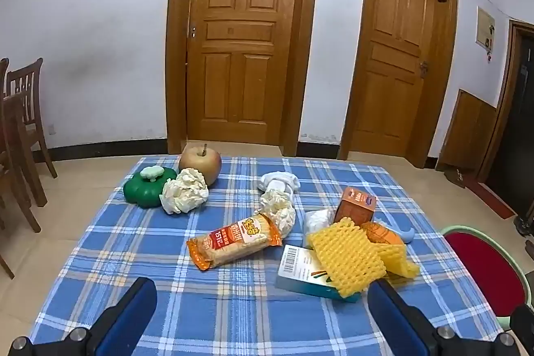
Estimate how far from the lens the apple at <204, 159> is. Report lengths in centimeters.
37.5 centimeters.
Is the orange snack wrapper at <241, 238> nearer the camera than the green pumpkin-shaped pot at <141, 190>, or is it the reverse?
The orange snack wrapper.
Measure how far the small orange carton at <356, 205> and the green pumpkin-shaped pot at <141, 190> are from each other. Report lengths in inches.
12.0 inches.
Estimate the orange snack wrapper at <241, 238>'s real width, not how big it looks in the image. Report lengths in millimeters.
39 millimeters.
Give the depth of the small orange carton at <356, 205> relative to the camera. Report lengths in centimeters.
31.6 centimeters.
